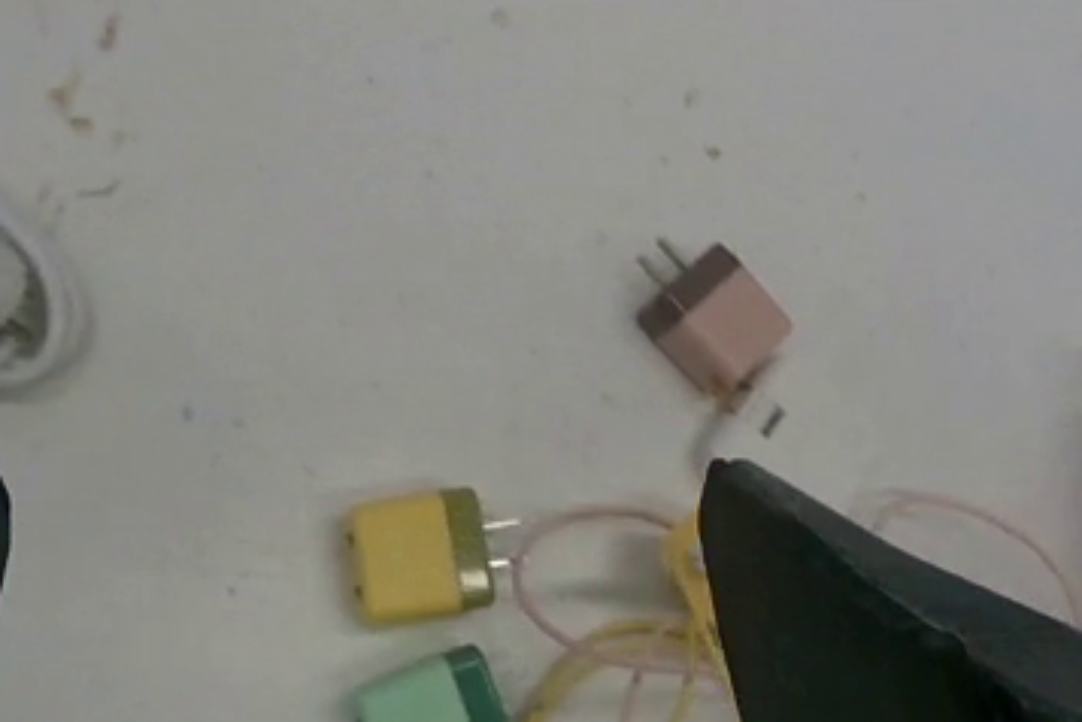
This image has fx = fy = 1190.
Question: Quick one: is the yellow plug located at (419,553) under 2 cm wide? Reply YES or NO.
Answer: NO

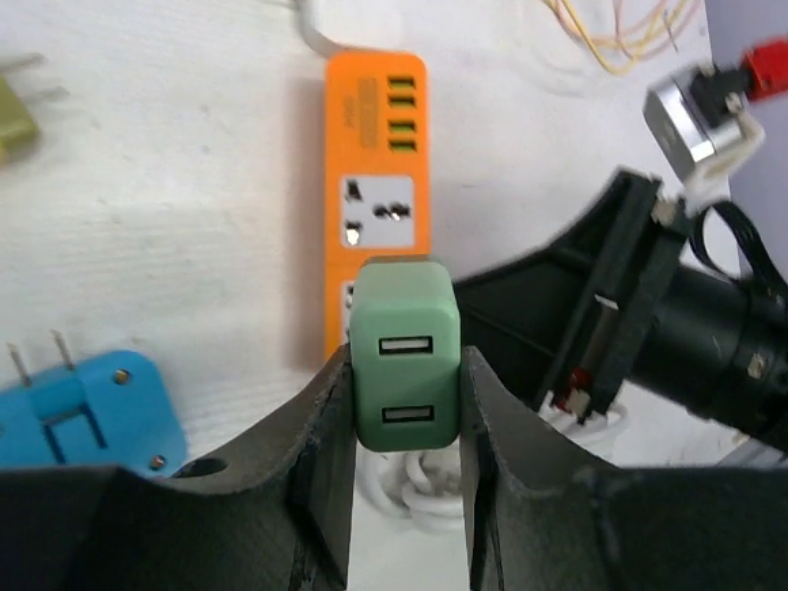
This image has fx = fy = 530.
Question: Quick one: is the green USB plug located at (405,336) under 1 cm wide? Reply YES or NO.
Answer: NO

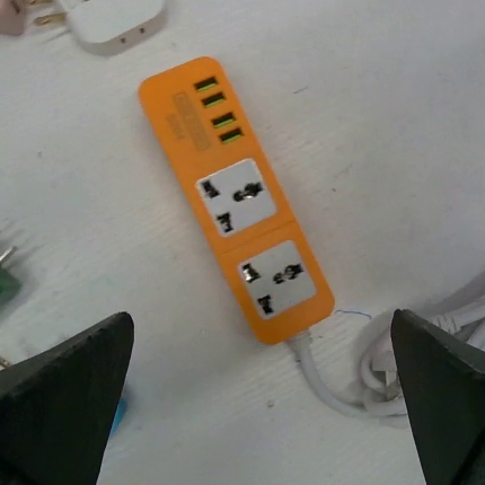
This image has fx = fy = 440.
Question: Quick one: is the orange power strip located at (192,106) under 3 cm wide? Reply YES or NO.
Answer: NO

